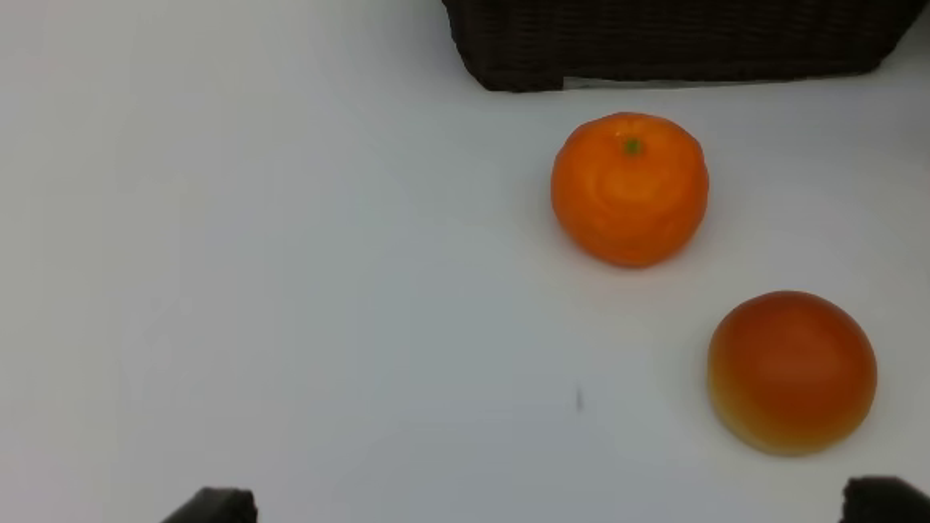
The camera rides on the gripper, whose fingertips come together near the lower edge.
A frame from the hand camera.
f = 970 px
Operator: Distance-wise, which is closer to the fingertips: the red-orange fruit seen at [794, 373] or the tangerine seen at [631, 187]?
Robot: the red-orange fruit
